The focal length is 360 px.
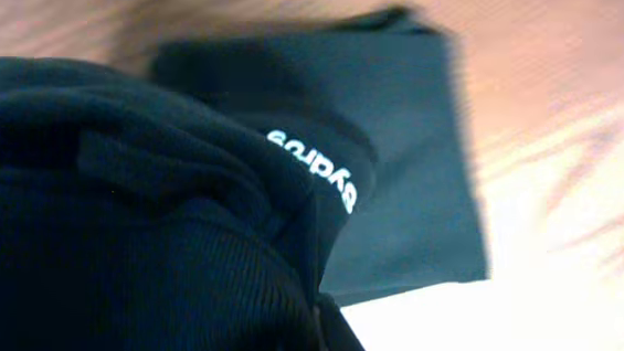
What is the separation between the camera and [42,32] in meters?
0.217

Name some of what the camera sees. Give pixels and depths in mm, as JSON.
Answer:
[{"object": "garment", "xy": [410, 174], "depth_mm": 221}]

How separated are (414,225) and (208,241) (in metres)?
0.175

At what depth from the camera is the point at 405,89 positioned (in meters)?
0.224

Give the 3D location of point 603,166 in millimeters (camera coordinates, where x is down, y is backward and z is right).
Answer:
(-6, -249, 199)

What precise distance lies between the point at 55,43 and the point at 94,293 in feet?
0.734

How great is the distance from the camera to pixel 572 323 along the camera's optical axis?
253 mm

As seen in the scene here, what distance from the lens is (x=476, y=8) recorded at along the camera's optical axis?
9.33 inches

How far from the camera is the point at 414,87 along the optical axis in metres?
0.226

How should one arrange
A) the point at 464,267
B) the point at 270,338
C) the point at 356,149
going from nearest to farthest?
the point at 270,338 → the point at 356,149 → the point at 464,267

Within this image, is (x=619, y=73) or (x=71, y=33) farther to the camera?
(x=619, y=73)

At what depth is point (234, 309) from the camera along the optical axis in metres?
0.060

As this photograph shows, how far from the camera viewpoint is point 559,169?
247 millimetres

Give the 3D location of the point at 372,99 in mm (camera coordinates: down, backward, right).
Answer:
(-45, -218, 36)

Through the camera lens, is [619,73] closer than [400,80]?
No

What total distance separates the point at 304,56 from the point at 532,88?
0.506ft

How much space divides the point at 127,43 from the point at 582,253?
334mm

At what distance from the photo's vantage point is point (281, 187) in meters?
0.100
